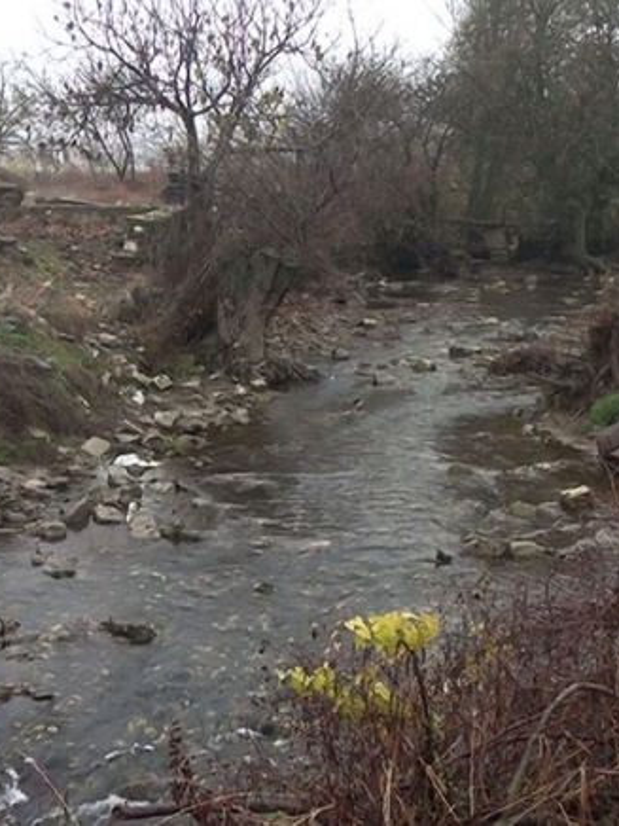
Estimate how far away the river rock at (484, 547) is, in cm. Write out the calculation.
Opposite edges: (463, 545), (510, 550)
Actual span ≈ 32.6 cm
Span in the image = √((510 - 463)² + (550 - 545)²) = 47 px
Focal length ≈ 1130 px
Distance from the camera = focal length × actual span / span in the image = 1130 × 32.6 / 47 = 783.8 cm
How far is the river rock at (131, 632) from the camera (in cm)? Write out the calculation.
Opposite edges: (99, 628), (157, 635)
Actual span ≈ 33.0 cm
Span in the image = √((157 - 99)² + (635 - 628)²) = 58 px
Distance from the camera = focal length × actual span / span in the image = 1130 × 33.0 / 58 = 642.9 cm
